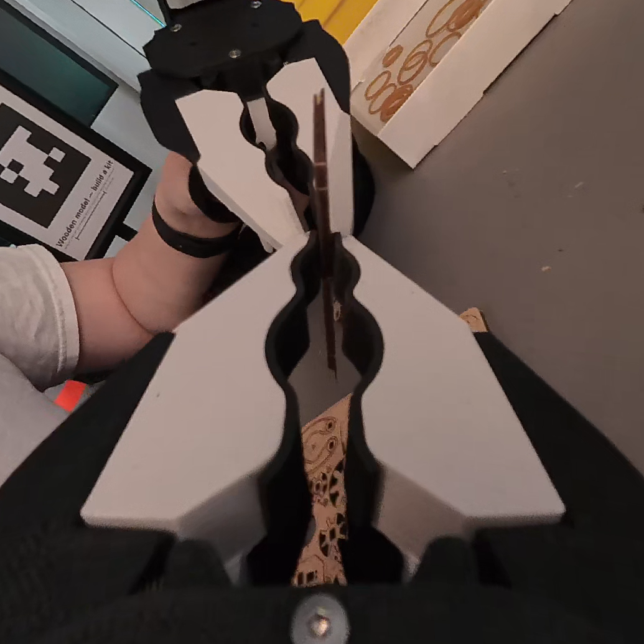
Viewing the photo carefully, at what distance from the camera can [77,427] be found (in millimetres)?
79

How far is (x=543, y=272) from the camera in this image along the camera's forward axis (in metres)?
0.190

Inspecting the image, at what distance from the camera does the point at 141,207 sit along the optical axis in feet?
7.465

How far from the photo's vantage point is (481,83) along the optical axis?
0.885ft

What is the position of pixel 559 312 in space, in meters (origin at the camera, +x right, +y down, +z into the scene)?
(0.084, -0.005, 0.177)

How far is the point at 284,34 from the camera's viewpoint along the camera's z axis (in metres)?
0.214

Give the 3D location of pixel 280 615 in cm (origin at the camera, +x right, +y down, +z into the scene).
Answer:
(-0.4, 2.9, 5.4)

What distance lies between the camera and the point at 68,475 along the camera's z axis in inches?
2.84

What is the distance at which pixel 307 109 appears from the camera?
0.193 meters

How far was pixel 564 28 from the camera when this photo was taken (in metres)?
0.246

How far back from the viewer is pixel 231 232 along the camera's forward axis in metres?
0.350

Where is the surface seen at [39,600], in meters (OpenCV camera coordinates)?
(-0.032, 0.031, 0.060)
